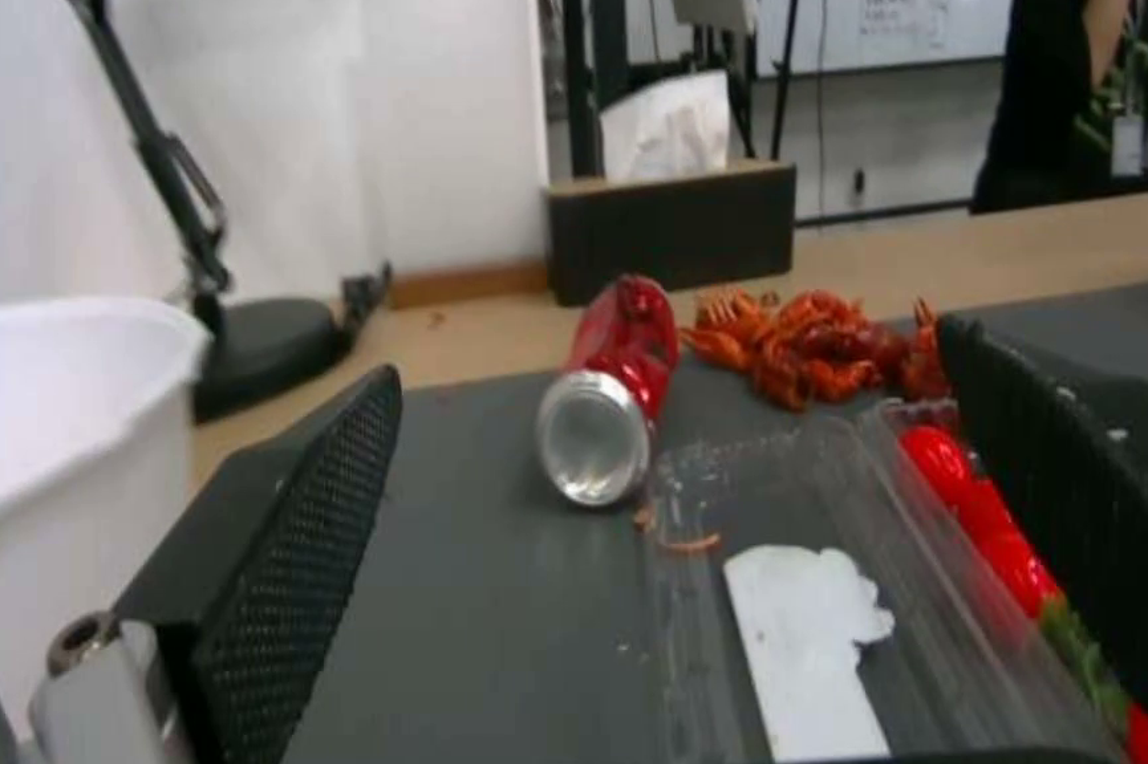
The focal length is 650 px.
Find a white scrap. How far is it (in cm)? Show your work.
Pixel: (808, 646)
Opposite edges: (748, 669), (892, 631)
Size in pixels = sqrt((892 - 748)^2 + (669 - 631)^2) = 149 px
Actual size: about 5.3 cm
Depth = focal length * actual size / size in pixels = 650 * 5.3 / 149 = 23.1 cm
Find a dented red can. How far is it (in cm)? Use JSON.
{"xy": [613, 386], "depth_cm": 31.0}
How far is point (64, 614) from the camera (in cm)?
20.6
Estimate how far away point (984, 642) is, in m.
0.217
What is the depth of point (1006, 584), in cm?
22.6
